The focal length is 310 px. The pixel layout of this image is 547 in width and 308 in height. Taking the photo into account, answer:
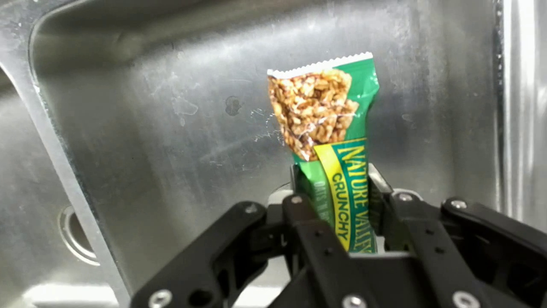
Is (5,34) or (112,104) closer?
(5,34)

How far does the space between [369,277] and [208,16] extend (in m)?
0.32

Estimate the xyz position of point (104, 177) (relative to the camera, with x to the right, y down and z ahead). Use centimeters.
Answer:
(-18.6, 3.0, 33.9)

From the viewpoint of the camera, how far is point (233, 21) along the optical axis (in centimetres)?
33.5

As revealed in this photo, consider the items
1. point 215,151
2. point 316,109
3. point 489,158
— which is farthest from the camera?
point 215,151

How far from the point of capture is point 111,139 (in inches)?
13.79

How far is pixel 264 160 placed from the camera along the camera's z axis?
39.1 cm

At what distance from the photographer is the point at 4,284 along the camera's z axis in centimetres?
65.2

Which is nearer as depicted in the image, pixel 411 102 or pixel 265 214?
pixel 265 214

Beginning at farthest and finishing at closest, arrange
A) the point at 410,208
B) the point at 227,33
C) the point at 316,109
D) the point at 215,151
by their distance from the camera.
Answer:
the point at 215,151 > the point at 227,33 > the point at 316,109 > the point at 410,208

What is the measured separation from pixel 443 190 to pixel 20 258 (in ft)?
2.45

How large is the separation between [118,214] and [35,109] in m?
0.13

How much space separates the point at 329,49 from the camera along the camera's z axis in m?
0.32

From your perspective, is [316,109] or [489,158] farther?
[489,158]

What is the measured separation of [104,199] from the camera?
1.101ft

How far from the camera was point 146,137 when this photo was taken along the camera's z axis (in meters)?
0.40

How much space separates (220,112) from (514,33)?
0.948 feet

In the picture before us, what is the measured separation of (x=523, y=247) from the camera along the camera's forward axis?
0.325 ft

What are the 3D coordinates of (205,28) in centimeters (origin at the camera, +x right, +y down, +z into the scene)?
(-7.8, -13.5, 34.5)

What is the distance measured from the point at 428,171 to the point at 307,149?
24.7cm

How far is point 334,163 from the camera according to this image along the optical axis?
14.4 centimetres

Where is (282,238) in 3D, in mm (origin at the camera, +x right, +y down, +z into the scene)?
(3, 35, 123)

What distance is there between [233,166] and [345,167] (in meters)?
0.28
